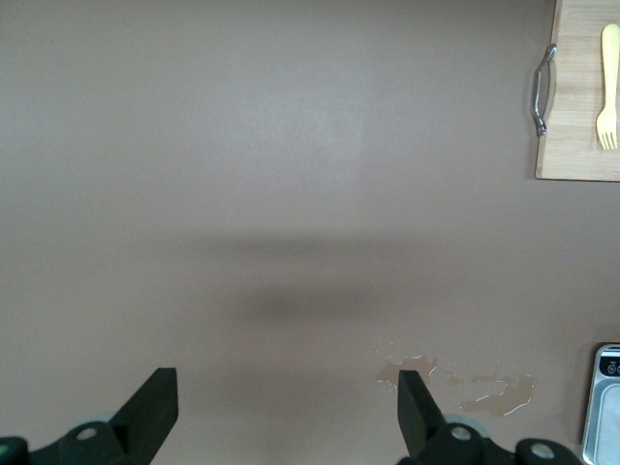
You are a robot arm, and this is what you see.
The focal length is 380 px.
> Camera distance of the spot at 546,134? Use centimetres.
51.5 centimetres.
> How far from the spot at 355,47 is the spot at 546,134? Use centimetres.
29.0 centimetres
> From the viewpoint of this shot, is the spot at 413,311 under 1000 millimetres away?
yes
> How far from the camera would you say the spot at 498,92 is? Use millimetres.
Close to 511 millimetres.
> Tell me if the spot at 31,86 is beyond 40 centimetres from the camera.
yes
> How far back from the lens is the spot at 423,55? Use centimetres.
Approximately 50.2 centimetres.
